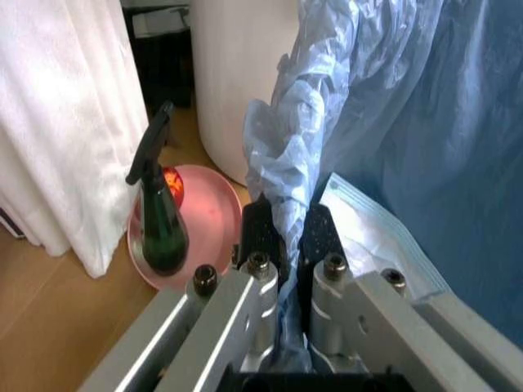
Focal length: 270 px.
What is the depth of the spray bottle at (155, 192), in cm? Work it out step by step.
True size ~ 21.2 cm
Edges: (148, 125), (164, 275)
Size in the image = sqrt((164 - 148)**2 + (275 - 125)**2) = 151 px
Distance = focal length * true size / size in the image = 270 * 21.2 / 151 = 37.9 cm
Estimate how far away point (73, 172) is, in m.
0.349
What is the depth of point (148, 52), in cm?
64.9
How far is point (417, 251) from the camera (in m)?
0.247
